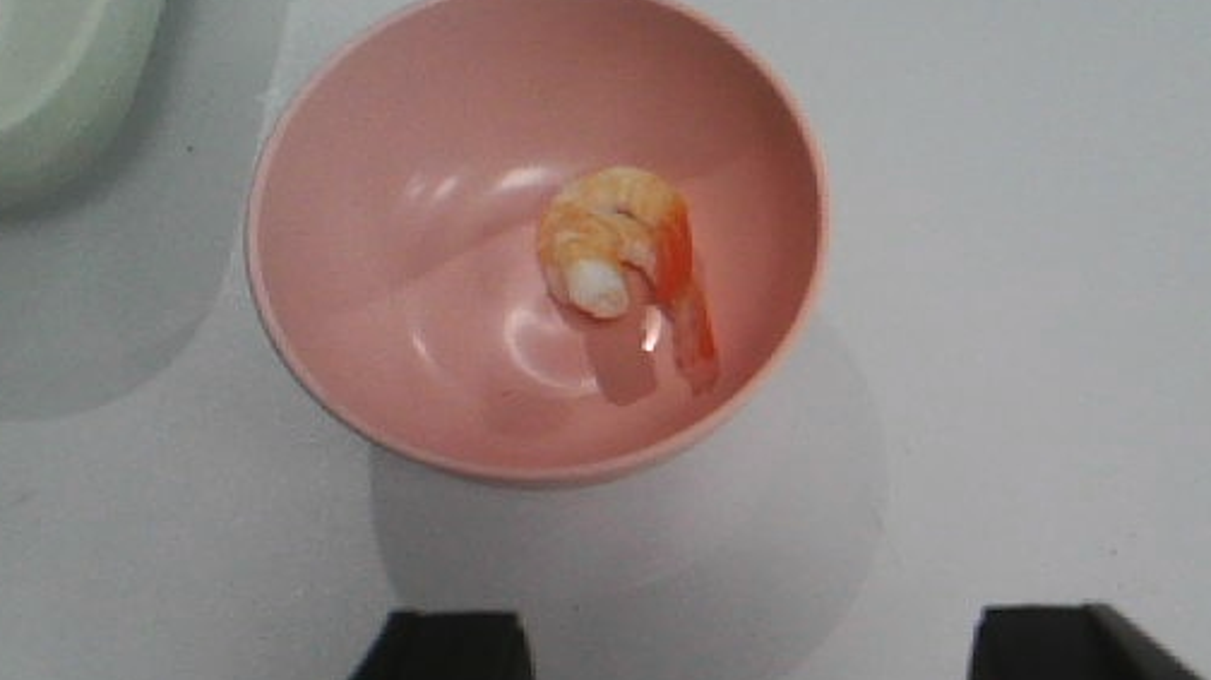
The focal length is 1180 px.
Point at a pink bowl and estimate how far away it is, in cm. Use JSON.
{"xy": [414, 164], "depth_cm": 31.3}
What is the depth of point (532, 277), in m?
0.321
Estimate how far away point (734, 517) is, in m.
0.314
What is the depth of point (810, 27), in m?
0.374
